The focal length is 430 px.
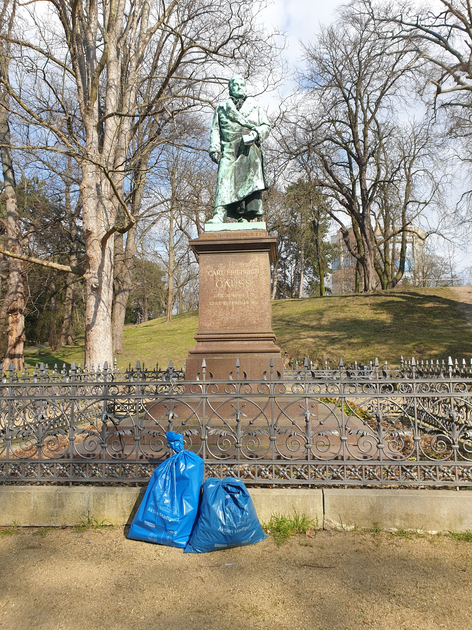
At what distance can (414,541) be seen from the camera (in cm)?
350

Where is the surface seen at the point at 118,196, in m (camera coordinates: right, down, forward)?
(-2.50, -2.51, 9.20)

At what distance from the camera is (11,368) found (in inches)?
182

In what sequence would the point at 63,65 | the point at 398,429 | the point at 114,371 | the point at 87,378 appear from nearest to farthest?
the point at 398,429, the point at 114,371, the point at 87,378, the point at 63,65

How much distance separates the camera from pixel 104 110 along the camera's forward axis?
14.0 m

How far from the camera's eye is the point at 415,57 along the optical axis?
19.3 m

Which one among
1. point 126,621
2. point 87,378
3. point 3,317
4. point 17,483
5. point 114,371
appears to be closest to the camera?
point 126,621

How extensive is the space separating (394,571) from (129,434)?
321 cm

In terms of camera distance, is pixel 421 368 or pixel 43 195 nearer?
pixel 421 368

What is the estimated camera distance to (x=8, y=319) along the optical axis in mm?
15742

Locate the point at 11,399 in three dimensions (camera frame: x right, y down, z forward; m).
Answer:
(-2.19, 0.82, 4.21)

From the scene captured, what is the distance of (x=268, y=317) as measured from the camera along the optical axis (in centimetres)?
637

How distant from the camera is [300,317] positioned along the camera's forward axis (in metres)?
21.4

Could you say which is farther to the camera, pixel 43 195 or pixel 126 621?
pixel 43 195

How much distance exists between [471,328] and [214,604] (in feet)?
56.3

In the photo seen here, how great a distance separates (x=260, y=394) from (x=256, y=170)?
438cm

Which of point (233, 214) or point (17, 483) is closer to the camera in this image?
point (17, 483)

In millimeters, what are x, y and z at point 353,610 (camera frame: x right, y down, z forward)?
(715, 1797, 2629)

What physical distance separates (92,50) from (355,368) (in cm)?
1124

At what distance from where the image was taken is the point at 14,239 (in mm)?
14891

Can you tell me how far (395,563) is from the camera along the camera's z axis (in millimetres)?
3158

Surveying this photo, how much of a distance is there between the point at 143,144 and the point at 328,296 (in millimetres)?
16526

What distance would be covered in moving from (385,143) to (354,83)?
162 inches
